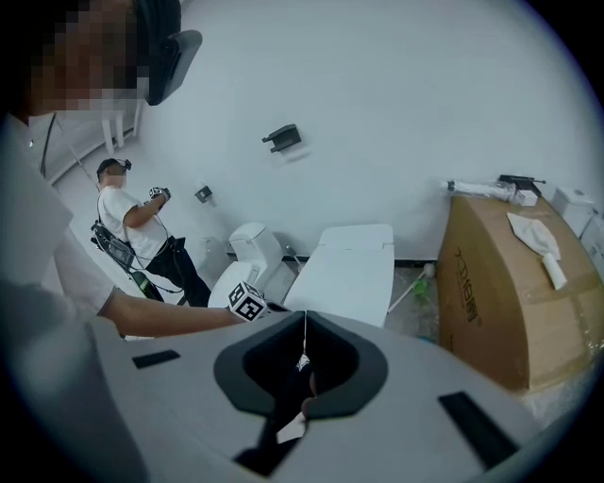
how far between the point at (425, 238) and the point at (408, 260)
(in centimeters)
23.4 cm.
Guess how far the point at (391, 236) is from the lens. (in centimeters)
63.5 cm.
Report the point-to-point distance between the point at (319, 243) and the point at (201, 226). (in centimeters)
206.6 cm.
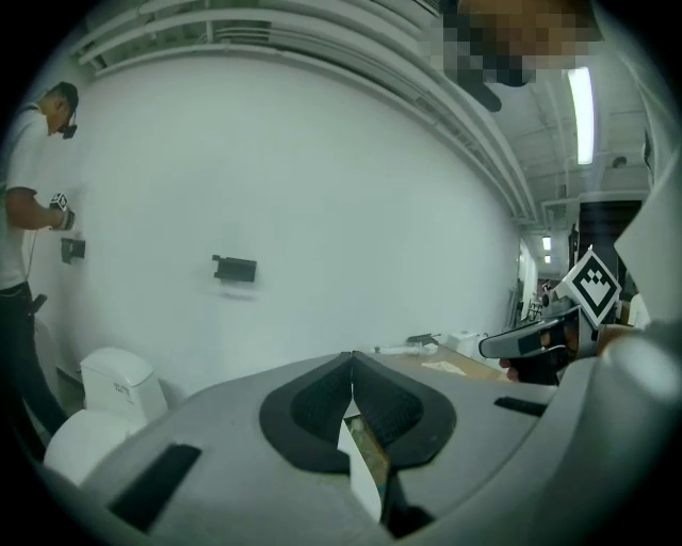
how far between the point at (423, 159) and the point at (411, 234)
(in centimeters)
66.6 cm.
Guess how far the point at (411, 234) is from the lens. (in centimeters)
102.6 cm.
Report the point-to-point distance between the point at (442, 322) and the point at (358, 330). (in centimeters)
85.7 cm.
